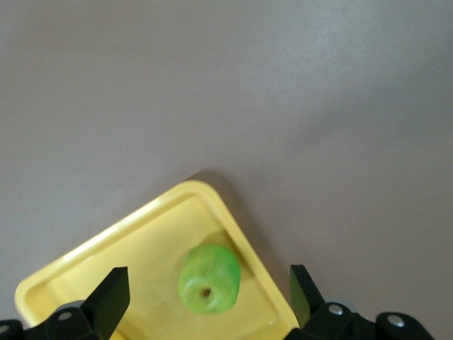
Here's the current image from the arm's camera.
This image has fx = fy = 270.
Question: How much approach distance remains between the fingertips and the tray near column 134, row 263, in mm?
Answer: Roughly 207 millimeters ahead of the tips.

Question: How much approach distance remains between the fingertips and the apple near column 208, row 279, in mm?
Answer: Roughly 140 millimeters ahead of the tips.

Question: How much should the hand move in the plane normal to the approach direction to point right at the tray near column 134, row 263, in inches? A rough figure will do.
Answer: Go 5 inches left and 4 inches down.

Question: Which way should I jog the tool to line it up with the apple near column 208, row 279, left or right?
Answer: It's left for the apple near column 208, row 279.

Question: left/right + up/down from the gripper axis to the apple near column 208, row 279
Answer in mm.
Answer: Move 10 millimeters left and 81 millimeters down.

